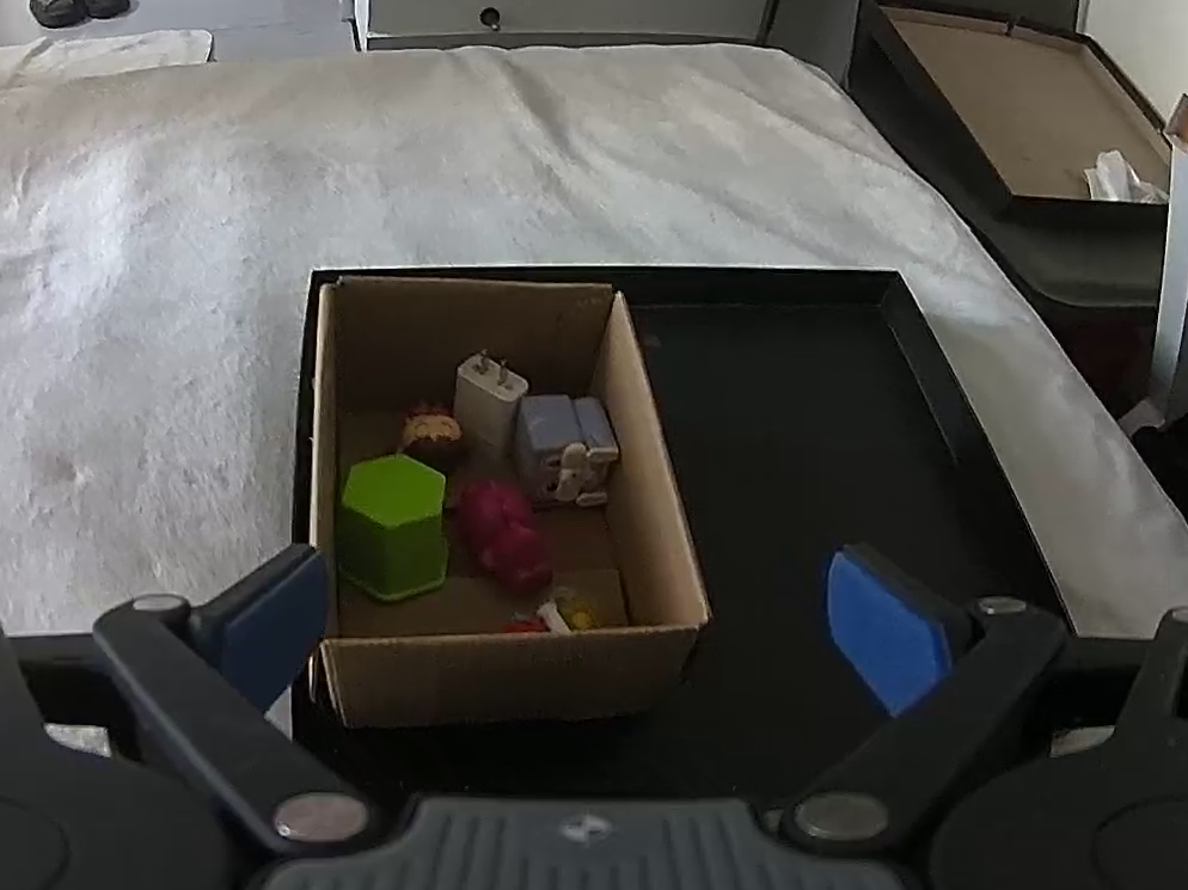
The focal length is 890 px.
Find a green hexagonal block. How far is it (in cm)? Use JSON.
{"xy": [392, 523], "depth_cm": 36.7}
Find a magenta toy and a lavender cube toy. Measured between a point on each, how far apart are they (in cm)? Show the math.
Magenta toy: pixel (500, 529), depth ≈ 40.2 cm
Lavender cube toy: pixel (565, 446), depth ≈ 42.3 cm
Difference in the image plane ≈ 4.8 cm
Depth difference = 42.3 - 40.2 = 2.1 cm
Total distance = sqrt(difference in the image plane^2 + depth difference^2) = sqrt(4.8^2 + 2.1^2) = 5.2 cm
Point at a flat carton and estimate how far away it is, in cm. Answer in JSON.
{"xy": [1011, 111], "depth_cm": 89.0}
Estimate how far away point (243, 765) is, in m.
0.06
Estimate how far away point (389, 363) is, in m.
0.45
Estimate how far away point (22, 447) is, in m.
0.42
